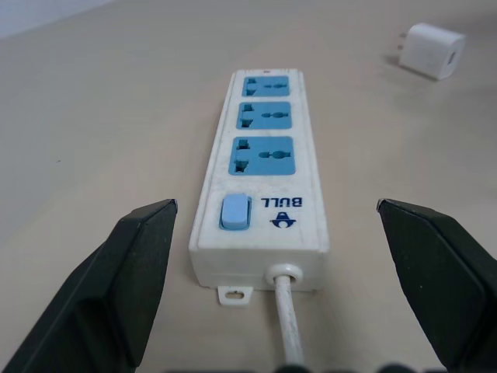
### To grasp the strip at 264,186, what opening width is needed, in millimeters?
approximately 55mm

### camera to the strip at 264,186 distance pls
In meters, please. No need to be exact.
approximately 0.14m

